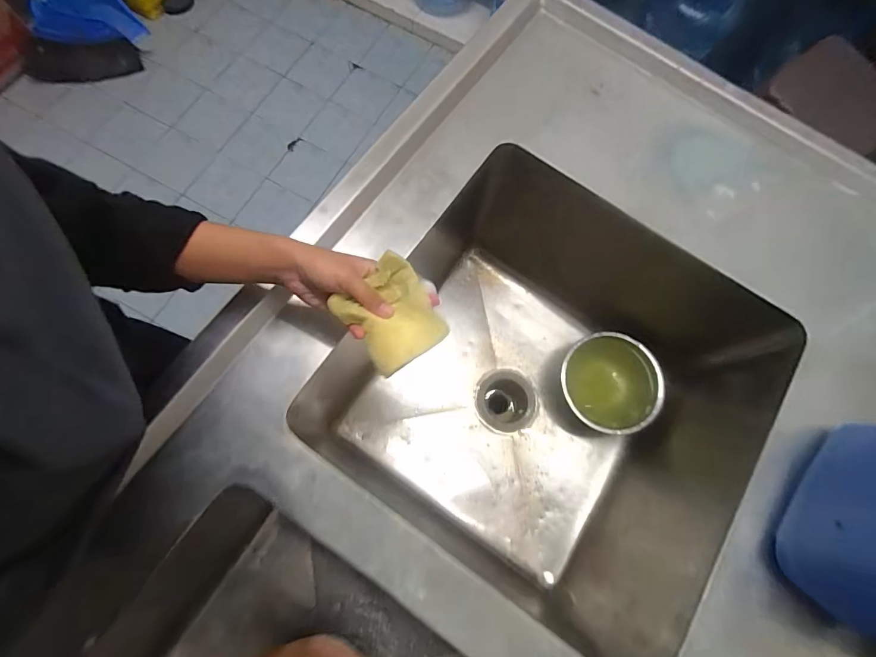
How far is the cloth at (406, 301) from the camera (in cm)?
36.0
